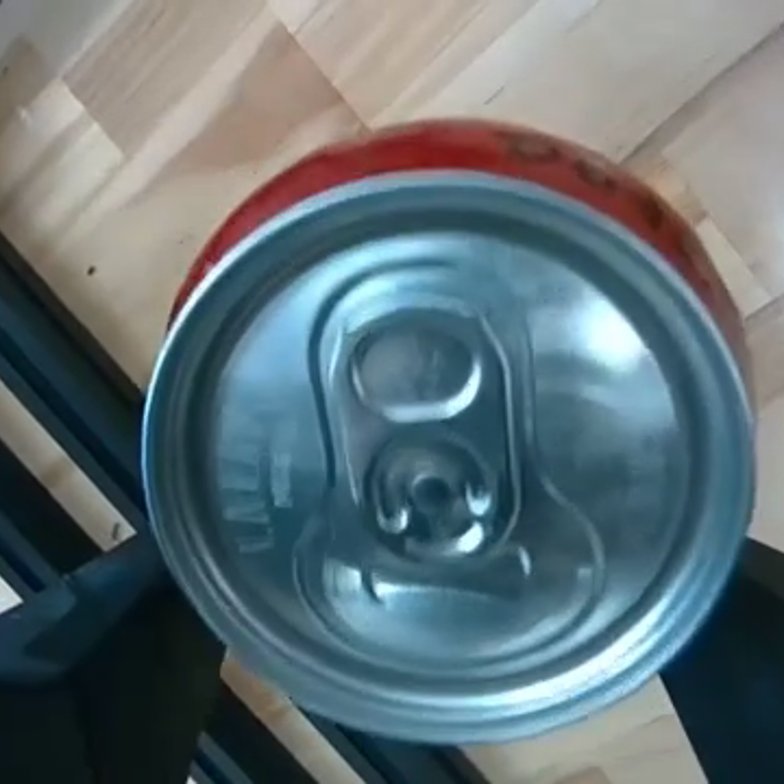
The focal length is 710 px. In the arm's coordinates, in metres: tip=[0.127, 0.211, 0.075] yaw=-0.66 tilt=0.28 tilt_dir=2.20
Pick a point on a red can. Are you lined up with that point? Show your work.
Red can: at (451, 414)
Going straight down, the gripper lands at: (432, 521)
Error right in the image ≈ 0.008 m
Error up in the image ≈ 0.029 m
Image right, in the arm's axes = (cos(yaw), sin(yaw)) = (cos(-0.66), sin(-0.66)) = (0.790, -0.613)
Image up, in the arm's axes = (-sin(yaw), cos(yaw)) = (0.613, 0.790)
Move = error right × image right + error up × image up = 0.008 × (0.790, -0.613) + 0.029 × (0.613, 0.790) = (0.024, 0.018) m
Goal = tip + move = (0.127, 0.211) + (0.024, 0.018) = (0.151, 0.229) m
Distance to move = √(0.024² + 0.018²) = 0.030 m
Lined up (within 0.02 m)? 0.030 ≥ 0.02, so no
